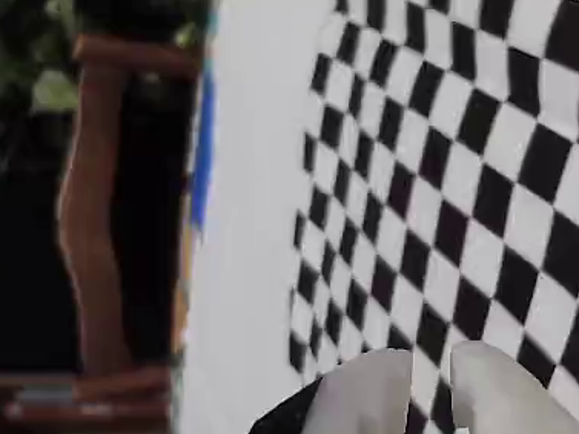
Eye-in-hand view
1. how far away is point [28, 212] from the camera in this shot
104.3 cm
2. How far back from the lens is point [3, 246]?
104.7 cm
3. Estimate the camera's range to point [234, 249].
54.1 cm
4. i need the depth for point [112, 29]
101.5 cm
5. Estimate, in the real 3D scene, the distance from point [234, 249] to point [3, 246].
61.3 cm
